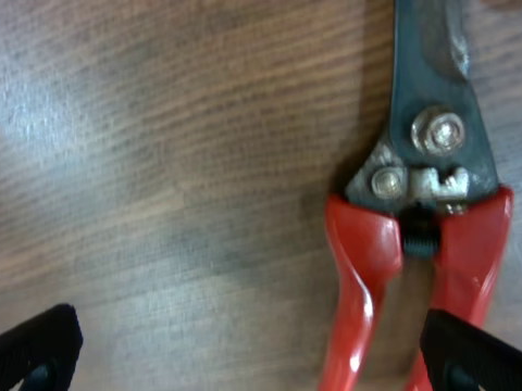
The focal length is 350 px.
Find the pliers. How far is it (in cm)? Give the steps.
Pixel: (423, 207)
Opposite edges: (344, 193), (513, 199)
Size in the image = sqrt((513 - 344)^2 + (199 - 193)^2) = 169 px
True size ≈ 4.5 cm
Distance = focal length * true size / size in the image = 350 * 4.5 / 169 = 9.3 cm
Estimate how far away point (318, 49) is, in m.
0.094
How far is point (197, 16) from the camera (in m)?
0.093
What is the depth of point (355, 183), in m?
0.101
